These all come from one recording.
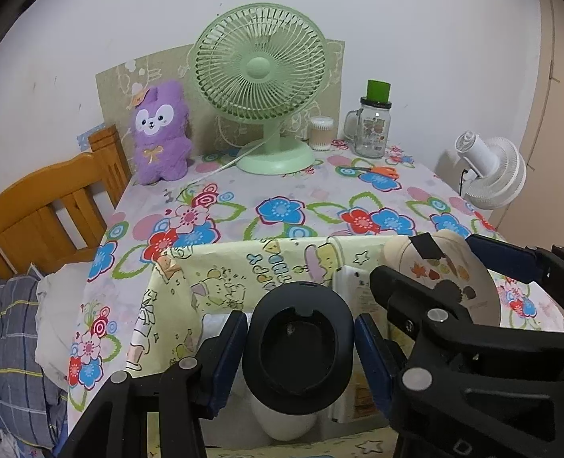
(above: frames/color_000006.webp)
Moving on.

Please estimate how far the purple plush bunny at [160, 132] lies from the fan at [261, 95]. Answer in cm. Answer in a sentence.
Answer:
distance from the purple plush bunny at [160, 132] to the fan at [261, 95] is roughly 22.8 cm
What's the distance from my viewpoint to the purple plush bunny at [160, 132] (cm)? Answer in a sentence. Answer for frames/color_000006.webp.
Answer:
The camera sees the purple plush bunny at [160, 132] at a depth of 42.6 cm.
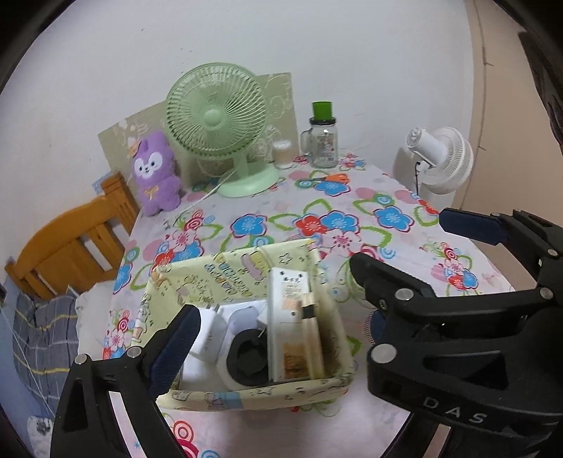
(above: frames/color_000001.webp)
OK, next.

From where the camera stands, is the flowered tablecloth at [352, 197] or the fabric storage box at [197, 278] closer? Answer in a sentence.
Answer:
Comparing the flowered tablecloth at [352, 197] and the fabric storage box at [197, 278], the smaller distance from the camera belongs to the fabric storage box.
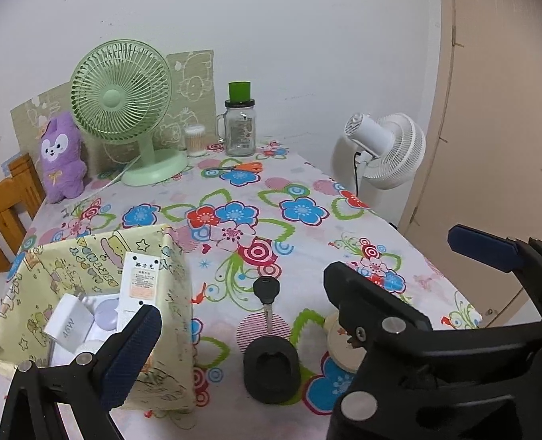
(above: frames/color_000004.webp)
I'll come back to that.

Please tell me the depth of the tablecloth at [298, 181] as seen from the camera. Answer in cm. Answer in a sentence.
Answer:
The distance between the lens and the tablecloth at [298, 181] is 49.9 cm.
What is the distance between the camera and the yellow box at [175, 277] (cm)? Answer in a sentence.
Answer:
The depth at the yellow box at [175, 277] is 19.3 cm.
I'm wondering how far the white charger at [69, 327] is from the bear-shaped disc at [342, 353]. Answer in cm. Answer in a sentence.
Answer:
The Euclidean distance from the bear-shaped disc at [342, 353] to the white charger at [69, 327] measures 28.7 cm.
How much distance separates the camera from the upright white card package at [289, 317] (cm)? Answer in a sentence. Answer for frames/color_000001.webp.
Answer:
The z-distance from the camera to the upright white card package at [289, 317] is 21.2 cm.
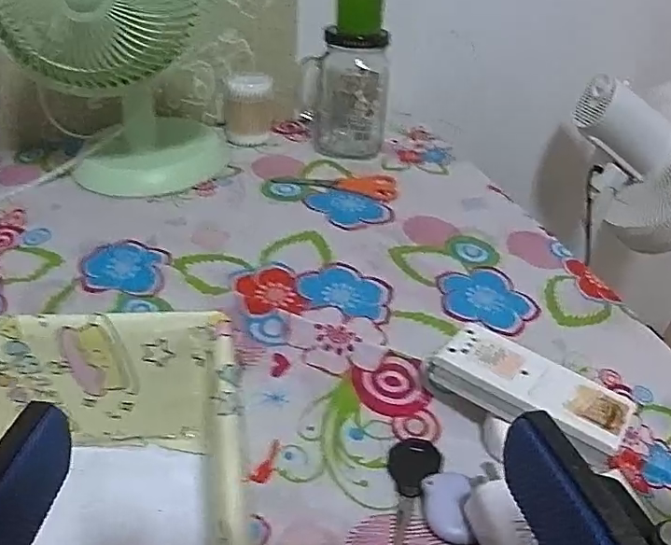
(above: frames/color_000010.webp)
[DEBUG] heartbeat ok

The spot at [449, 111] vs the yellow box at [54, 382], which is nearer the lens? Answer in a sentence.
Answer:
Checking the spot at [449, 111] against the yellow box at [54, 382], the one with less depth is the yellow box at [54, 382].
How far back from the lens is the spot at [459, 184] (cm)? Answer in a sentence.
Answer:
The camera sees the spot at [459, 184] at a depth of 60.5 cm.
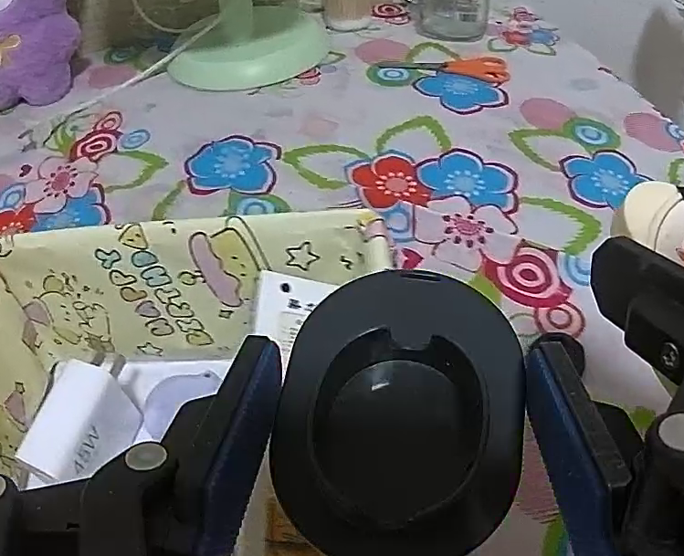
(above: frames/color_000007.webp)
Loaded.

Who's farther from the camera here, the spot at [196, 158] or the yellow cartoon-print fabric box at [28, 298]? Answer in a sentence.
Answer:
Of the spot at [196, 158] and the yellow cartoon-print fabric box at [28, 298], the camera is farther from the spot at [196, 158].
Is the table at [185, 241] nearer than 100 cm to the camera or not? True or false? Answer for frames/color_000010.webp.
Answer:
true
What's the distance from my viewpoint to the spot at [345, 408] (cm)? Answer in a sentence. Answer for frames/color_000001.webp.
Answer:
From where the picture was taken, the spot at [345, 408] is about 17.9 cm away.
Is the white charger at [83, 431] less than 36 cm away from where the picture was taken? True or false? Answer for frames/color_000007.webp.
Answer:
true
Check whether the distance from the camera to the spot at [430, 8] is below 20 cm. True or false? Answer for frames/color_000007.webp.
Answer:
false
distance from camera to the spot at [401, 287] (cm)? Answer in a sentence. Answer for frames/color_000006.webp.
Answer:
The camera is separated from the spot at [401, 287] by 8.8 cm.
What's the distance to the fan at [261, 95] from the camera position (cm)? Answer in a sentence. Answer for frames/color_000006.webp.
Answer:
The distance between the lens and the fan at [261, 95] is 34.1 cm.
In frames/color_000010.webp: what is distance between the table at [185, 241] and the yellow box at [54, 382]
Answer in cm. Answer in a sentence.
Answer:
The table at [185, 241] and the yellow box at [54, 382] sit about 23.6 cm from each other.
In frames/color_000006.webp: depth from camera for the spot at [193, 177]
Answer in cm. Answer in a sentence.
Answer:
The spot at [193, 177] appears at a camera distance of 48.5 cm.
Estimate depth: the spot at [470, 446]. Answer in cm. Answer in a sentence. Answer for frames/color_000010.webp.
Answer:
The picture puts the spot at [470, 446] at a depth of 32.3 cm.
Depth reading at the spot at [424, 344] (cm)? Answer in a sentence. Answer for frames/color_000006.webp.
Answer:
The camera is separated from the spot at [424, 344] by 5.7 cm.
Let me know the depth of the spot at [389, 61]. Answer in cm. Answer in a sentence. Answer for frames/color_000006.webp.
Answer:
The spot at [389, 61] appears at a camera distance of 51.1 cm.
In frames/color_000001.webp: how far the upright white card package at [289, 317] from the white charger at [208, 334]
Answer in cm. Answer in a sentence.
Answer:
Between the upright white card package at [289, 317] and the white charger at [208, 334], the distance is 9.3 cm.
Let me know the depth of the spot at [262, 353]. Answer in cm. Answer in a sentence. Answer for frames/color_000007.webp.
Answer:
From the look of it, the spot at [262, 353] is 11.4 cm from the camera.
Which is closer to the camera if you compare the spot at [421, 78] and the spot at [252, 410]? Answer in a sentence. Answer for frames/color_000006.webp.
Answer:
Of the spot at [421, 78] and the spot at [252, 410], the one in front from the camera's view is the spot at [252, 410].
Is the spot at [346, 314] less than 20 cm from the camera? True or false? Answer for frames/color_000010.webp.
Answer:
false
